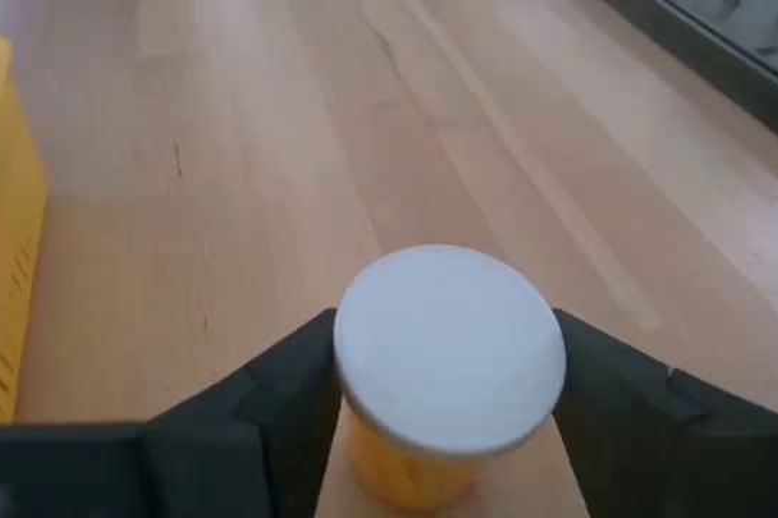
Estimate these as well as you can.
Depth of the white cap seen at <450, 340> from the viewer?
roughly 8.8 cm
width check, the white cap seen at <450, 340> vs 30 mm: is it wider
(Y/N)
Y
